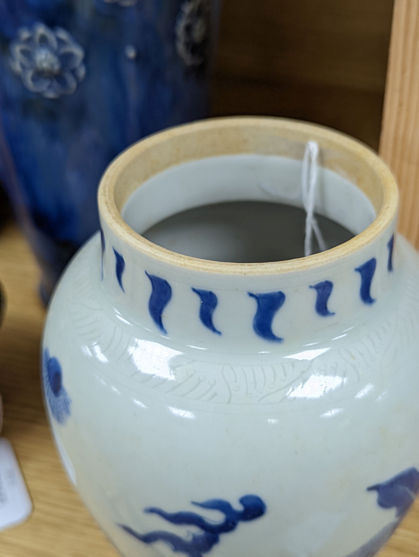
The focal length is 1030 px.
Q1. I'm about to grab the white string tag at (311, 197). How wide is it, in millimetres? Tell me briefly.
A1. Around 4 millimeters, I'd say.

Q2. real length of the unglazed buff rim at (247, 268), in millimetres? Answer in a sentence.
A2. I'd put the unglazed buff rim at (247, 268) at 82 millimeters.

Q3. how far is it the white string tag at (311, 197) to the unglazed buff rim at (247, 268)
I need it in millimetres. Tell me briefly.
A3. Close to 63 millimeters.

